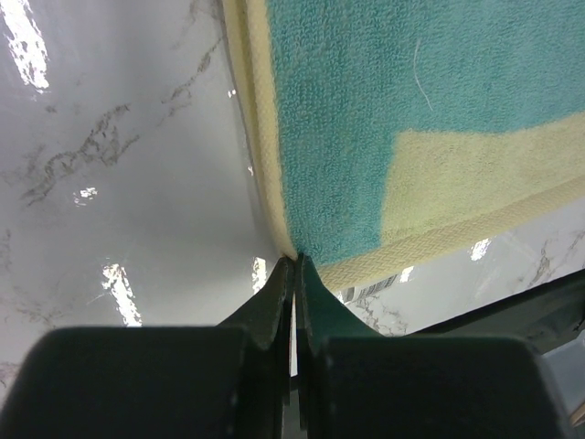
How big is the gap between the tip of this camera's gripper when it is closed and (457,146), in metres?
0.087

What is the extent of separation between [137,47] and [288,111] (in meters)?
0.046

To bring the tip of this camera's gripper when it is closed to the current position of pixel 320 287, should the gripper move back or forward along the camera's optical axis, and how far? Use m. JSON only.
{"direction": "back", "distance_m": 0.040}

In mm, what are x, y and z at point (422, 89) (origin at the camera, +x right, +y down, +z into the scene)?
(46, -49, 132)

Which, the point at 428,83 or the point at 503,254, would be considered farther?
the point at 503,254

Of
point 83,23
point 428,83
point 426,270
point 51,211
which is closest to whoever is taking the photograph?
point 83,23

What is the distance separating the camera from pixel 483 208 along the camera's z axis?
0.183 m

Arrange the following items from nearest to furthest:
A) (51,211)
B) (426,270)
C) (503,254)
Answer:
(51,211), (426,270), (503,254)

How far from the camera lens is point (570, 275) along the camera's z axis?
29.9 centimetres

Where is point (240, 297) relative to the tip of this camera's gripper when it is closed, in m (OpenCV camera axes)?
(-0.023, 0.015, 0.008)

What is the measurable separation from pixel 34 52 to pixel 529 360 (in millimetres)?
112

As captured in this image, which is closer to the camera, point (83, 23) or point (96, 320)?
point (83, 23)

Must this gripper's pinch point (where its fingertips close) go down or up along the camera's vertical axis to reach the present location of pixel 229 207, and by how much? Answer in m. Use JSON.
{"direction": "up", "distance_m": 0.024}

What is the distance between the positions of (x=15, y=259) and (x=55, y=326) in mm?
32

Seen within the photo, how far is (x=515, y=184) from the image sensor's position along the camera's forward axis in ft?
0.599

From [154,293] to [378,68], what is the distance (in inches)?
4.54

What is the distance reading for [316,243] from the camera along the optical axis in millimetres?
150

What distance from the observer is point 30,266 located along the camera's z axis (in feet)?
0.367

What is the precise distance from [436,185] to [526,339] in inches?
10.20

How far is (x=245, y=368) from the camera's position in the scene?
0.126ft

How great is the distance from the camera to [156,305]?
14.1cm

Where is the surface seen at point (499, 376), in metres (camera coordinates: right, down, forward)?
(0.018, 0.014, 0.031)

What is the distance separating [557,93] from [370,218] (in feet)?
0.334

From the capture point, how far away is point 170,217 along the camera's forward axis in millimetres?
122

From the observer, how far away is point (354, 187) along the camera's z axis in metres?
0.143

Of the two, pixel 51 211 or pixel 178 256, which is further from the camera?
pixel 178 256

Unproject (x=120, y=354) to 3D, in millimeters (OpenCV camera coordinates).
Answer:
(-16, 12, 33)
